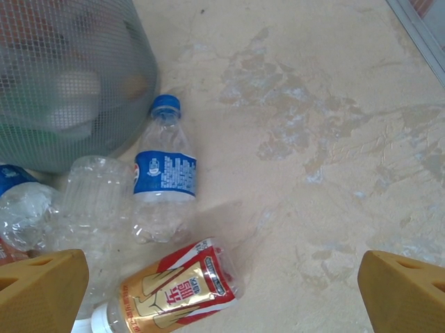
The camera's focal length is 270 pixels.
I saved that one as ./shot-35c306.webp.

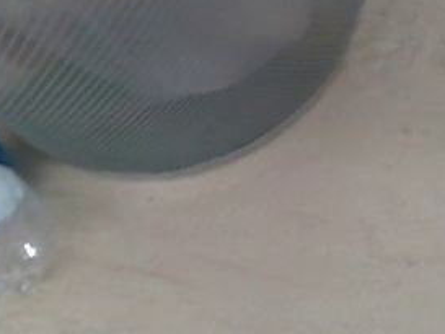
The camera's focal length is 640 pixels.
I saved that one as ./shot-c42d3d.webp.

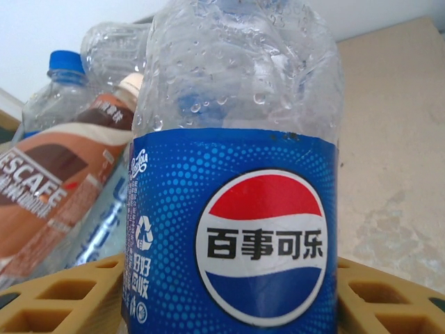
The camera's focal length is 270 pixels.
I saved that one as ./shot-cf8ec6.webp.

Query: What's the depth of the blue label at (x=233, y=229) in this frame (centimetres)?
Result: 5.4
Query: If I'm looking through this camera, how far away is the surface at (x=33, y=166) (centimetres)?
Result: 14.5
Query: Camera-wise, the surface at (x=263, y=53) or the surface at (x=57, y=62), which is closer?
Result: surface at (x=263, y=53)
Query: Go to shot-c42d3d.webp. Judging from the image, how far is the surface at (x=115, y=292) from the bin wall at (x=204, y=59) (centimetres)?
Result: 14.0
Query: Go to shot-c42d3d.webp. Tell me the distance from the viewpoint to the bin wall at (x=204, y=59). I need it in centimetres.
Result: 20.7
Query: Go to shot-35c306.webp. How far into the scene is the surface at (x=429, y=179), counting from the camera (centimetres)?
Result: 27.9
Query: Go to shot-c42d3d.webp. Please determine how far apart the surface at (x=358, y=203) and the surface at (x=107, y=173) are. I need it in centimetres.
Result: 12.3
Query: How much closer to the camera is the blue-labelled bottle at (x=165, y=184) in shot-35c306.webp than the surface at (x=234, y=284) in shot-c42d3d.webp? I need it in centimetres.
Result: 4.2
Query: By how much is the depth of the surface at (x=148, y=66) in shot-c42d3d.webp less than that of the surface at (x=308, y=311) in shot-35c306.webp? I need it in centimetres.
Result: 6.0
